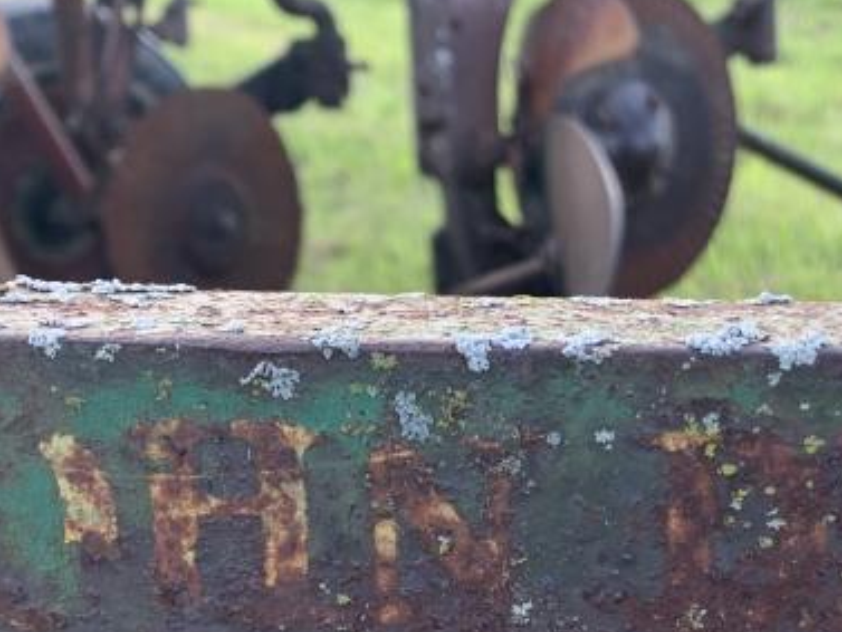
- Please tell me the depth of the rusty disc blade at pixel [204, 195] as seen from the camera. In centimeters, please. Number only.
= 406
